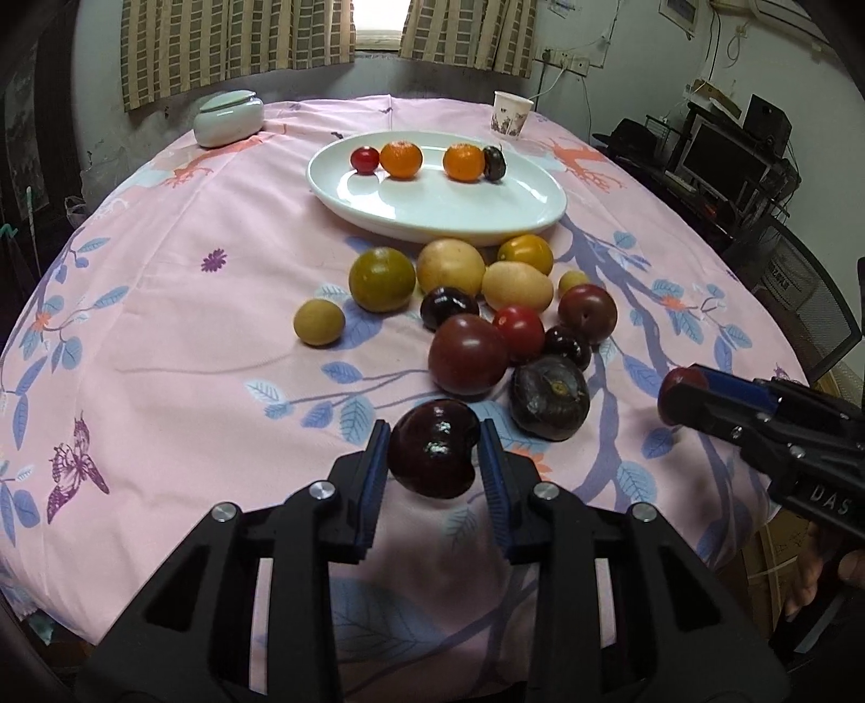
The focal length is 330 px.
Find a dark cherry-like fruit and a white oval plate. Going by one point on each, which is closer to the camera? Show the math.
Dark cherry-like fruit: at (431, 445), depth ≈ 10.2 cm
White oval plate: at (425, 208), depth ≈ 28.6 cm
Compare the depths: 10.2 < 28.6
Closer to the camera: dark cherry-like fruit
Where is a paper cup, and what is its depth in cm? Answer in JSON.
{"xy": [512, 108], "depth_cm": 45.7}
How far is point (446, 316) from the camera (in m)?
0.18
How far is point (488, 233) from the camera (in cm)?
22.0
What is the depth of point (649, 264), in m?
0.29
